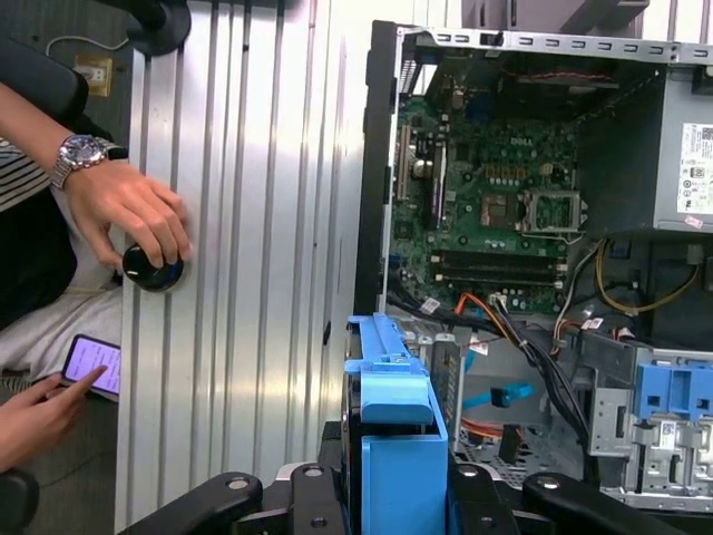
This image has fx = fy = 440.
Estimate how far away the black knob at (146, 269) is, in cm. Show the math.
Actual size ≈ 6.2 cm
Edge pixels: (123, 262), (178, 279)
Size in pixels = √((178 − 123)² + (279 − 262)²) = 58 px
Distance = focal length × actual size ÷ size in pixels = 440 × 6.2 ÷ 58 = 47.0 cm
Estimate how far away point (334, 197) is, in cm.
54.4
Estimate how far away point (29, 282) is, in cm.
70.3
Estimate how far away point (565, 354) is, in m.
0.509
